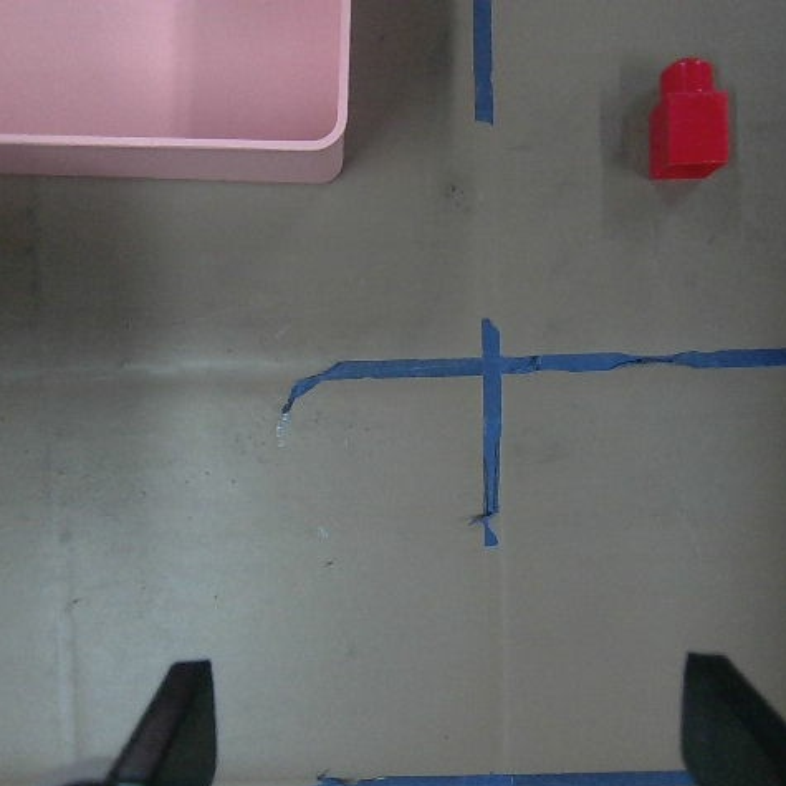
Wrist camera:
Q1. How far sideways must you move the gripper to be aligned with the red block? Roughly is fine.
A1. right: 14 cm

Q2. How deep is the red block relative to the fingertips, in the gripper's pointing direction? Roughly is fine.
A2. 25 cm

